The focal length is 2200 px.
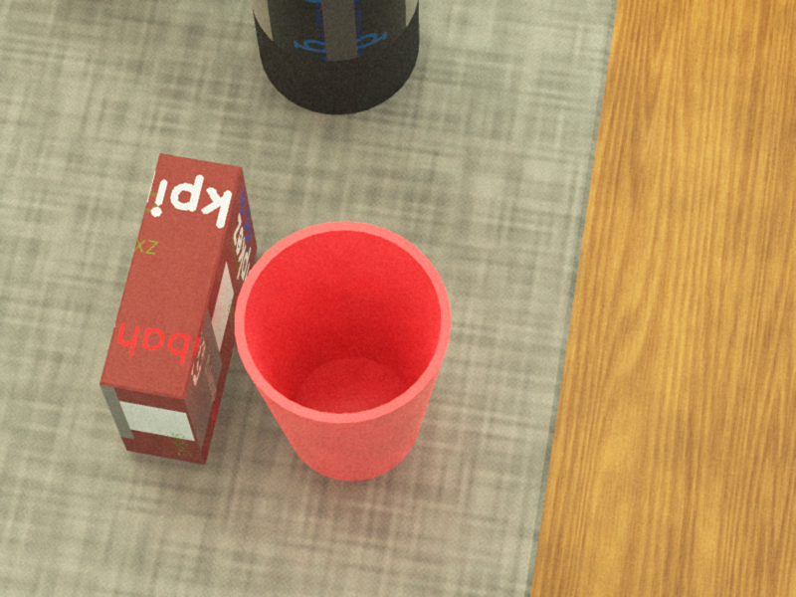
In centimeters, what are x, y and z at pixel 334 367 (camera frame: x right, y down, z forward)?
(-2.2, 2.4, 77.0)

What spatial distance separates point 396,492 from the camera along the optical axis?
0.76 metres

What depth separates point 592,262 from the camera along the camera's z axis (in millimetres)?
1735

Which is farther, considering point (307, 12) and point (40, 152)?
point (40, 152)

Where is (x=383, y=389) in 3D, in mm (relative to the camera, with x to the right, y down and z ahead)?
(-5, 32, 767)

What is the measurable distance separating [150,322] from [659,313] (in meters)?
1.05

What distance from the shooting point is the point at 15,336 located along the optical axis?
0.78m

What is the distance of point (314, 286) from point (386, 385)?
0.06m

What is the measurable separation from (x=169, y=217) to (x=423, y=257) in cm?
8.9

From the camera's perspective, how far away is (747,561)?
1.64 metres

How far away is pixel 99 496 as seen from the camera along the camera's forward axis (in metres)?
0.76

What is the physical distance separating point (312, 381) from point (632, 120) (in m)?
1.05

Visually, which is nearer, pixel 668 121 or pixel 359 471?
pixel 359 471

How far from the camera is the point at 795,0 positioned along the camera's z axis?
5.974ft

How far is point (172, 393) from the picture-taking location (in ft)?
2.29

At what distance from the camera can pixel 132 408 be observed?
2.352ft

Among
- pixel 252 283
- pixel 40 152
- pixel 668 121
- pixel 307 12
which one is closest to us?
pixel 252 283
